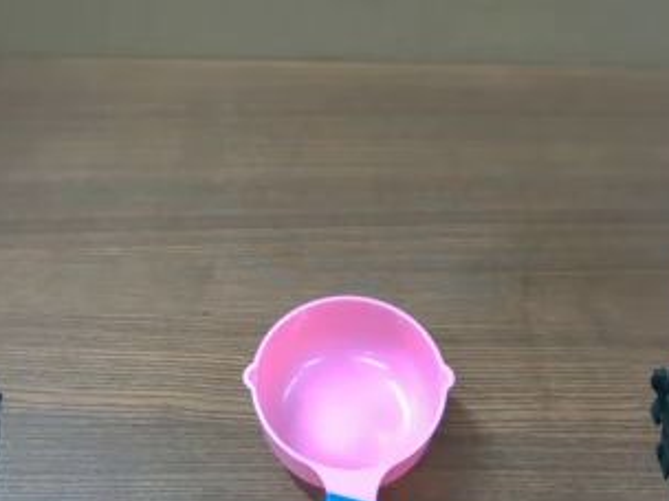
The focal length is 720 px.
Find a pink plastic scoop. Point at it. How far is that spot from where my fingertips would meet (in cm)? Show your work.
Where the fingertips would meet: pixel (337, 401), depth: about 9.5 cm
Pink plastic scoop: pixel (351, 379), depth: about 30.1 cm
Ahead = object depth - fingertip depth = 30.1 - 9.5 = 20.6 cm
Right of the fingertips: about 0.4 cm
Down from the fingertips: about 6.3 cm
Distance = sqrt(ahead^2 + right^2 + down^2) = sqrt(20.6^2 + 0.4^2 + 6.3^2) = 21.5 cm
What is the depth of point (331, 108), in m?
0.544
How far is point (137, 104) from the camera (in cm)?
54.5
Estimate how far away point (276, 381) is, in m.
0.286
